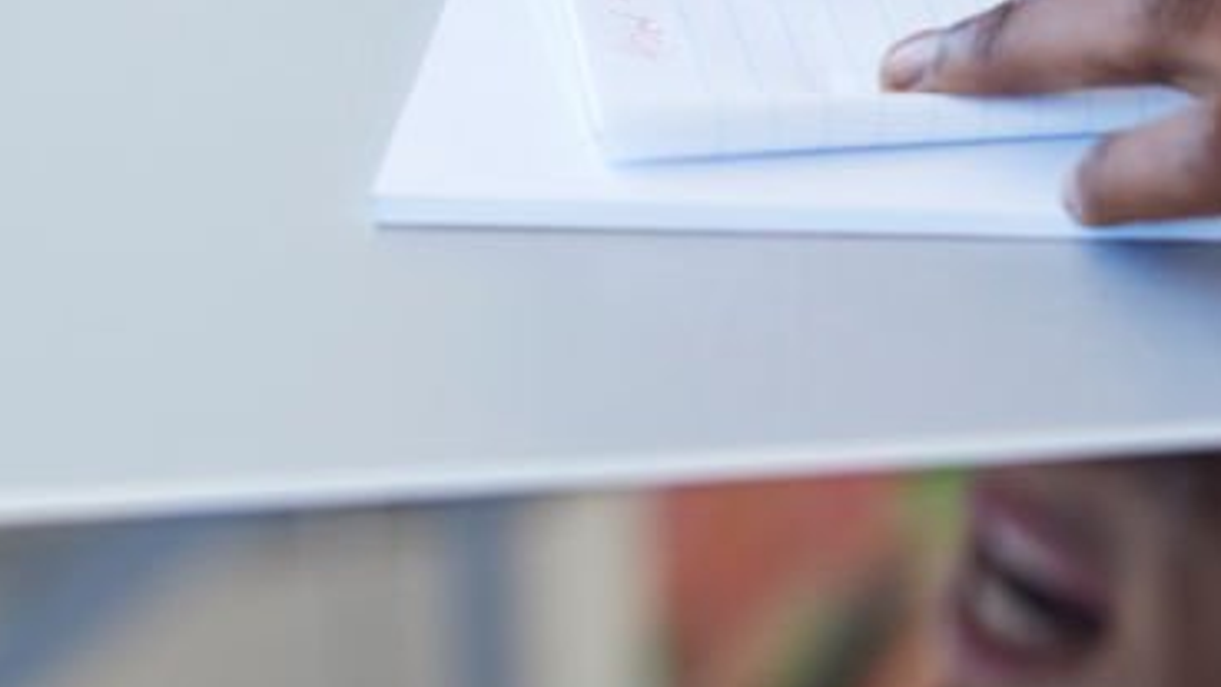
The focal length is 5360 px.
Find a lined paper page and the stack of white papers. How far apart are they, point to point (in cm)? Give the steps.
Lined paper page: at (794, 1), depth ≈ 83.8 cm
Stack of white papers: at (728, 54), depth ≈ 81.9 cm
Offset across the image ≈ 1.2 cm
Depth offset = 83.8 - 81.9 = 1.9 cm
Distance = sqrt(offset across the image^2 + depth offset^2) = sqrt(1.2^2 + 1.9^2) = 2.2 cm
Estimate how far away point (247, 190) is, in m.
0.81
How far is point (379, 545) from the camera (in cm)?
69.7
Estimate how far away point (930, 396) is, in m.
0.77
